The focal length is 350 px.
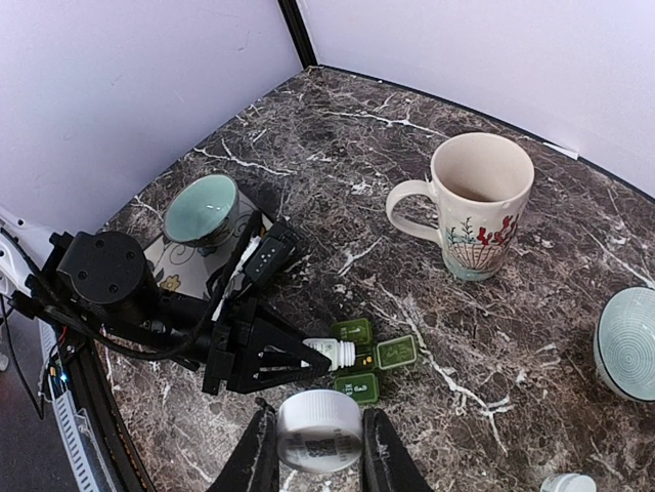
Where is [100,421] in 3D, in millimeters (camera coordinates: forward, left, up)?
(378, 299, -240)

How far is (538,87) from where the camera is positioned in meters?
0.413

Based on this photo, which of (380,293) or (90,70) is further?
(90,70)

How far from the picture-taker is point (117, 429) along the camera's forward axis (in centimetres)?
36.8

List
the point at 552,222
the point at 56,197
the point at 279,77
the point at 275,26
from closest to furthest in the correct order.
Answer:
the point at 552,222 < the point at 56,197 < the point at 275,26 < the point at 279,77

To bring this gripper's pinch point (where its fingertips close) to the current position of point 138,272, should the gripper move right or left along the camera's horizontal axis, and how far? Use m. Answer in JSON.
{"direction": "left", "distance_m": 0.121}

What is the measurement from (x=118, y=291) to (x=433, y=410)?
0.948 feet

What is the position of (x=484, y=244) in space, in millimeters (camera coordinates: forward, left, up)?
(296, -152, 2)

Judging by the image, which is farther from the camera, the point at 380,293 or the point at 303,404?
the point at 380,293

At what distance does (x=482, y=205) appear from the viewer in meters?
0.254

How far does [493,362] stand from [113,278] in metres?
0.340

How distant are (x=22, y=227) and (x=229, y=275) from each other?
0.669 ft

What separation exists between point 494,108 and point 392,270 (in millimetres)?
354

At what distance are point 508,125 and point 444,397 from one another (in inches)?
17.22

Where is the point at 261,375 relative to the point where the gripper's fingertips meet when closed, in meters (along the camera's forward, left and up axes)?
(0.193, 0.049, -0.059)

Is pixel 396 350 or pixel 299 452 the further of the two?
pixel 396 350

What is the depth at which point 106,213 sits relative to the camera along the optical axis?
0.682 m

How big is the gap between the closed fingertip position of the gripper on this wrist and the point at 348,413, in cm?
1.4

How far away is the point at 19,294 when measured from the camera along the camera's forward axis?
0.237 metres

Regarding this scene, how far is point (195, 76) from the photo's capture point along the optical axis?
670 mm

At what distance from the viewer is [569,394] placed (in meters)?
0.259

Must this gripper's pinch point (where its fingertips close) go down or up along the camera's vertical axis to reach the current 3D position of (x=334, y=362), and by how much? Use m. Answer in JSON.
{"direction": "down", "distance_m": 0.050}

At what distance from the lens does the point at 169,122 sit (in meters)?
0.684

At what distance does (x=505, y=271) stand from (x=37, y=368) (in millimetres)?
750

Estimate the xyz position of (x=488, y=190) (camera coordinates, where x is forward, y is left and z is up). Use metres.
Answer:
(0.323, -0.173, 0.057)

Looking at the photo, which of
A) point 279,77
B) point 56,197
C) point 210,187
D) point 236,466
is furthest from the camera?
point 279,77

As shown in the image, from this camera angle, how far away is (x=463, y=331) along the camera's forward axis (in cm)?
33.4
